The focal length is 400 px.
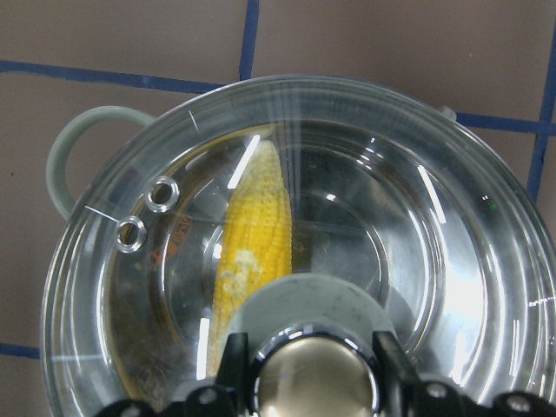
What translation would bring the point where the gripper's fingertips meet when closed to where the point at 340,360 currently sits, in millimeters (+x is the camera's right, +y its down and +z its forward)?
(8, -8, -29)

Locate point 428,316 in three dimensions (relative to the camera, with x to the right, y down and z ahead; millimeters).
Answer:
(93, 67, 251)

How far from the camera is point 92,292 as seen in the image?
0.212 meters

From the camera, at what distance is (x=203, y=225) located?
0.258 metres

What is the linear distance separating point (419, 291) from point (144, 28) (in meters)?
0.286

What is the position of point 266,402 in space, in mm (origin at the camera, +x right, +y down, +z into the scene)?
(-4, 63, 130)

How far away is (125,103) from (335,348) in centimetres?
27.6

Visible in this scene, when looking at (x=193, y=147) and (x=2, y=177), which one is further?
(x=2, y=177)

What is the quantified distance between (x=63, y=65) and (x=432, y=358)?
1.142 ft

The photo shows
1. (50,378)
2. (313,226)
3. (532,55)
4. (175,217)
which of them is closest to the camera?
(50,378)

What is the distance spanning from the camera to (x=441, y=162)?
21.0 centimetres

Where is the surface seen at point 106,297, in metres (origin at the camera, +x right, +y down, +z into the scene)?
(-0.094, 0.048, 0.218)

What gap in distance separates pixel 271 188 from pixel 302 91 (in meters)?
0.059

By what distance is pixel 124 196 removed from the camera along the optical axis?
21.1 centimetres

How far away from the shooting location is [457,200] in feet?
0.712

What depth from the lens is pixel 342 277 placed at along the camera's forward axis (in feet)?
0.974

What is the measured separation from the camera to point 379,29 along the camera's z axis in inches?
12.51

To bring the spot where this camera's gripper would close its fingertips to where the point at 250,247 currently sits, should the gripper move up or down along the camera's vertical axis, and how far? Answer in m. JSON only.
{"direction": "up", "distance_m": 0.035}

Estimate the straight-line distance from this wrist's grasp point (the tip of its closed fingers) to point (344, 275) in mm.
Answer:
141

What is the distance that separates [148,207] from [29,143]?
18.2 centimetres

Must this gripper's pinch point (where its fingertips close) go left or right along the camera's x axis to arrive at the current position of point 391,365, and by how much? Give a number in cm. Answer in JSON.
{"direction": "right", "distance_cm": 2.4}

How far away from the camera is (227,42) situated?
0.322 meters

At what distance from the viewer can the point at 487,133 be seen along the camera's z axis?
32.2 cm

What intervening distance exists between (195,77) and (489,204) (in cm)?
23.6

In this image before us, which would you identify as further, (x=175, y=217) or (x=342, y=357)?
(x=175, y=217)

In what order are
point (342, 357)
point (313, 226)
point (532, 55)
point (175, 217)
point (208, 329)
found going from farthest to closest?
point (532, 55)
point (313, 226)
point (208, 329)
point (175, 217)
point (342, 357)

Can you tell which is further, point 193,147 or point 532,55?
point 532,55
